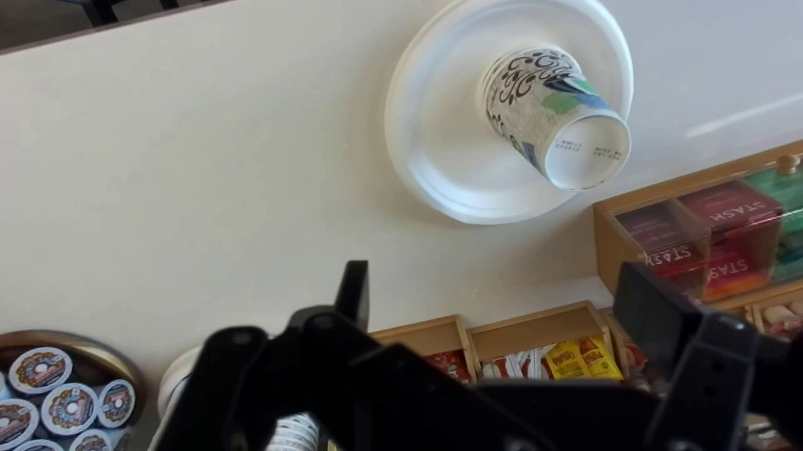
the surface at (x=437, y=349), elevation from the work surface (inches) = 1.5
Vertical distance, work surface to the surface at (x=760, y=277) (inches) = 4.0
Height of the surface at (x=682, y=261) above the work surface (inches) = 3.8
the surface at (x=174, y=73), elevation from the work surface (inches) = 0.0
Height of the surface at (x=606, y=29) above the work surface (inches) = 0.8
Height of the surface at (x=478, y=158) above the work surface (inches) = 0.0
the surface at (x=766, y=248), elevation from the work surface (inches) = 4.0
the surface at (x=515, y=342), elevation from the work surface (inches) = 1.4
